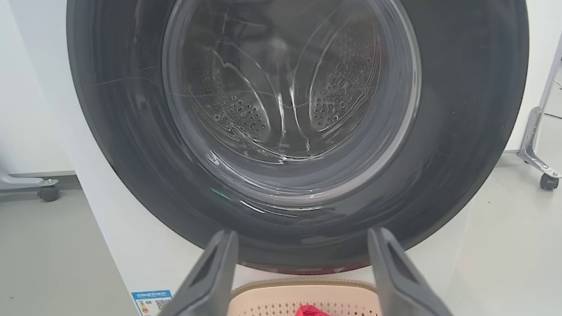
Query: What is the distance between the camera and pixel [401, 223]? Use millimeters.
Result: 409 mm
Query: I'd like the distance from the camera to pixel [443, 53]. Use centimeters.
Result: 34.7 cm
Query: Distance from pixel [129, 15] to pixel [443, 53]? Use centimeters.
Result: 33.0 cm
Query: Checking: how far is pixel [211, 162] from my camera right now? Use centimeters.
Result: 48.3 cm
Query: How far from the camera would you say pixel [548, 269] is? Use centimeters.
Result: 71.6 cm
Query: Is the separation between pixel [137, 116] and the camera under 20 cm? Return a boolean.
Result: False
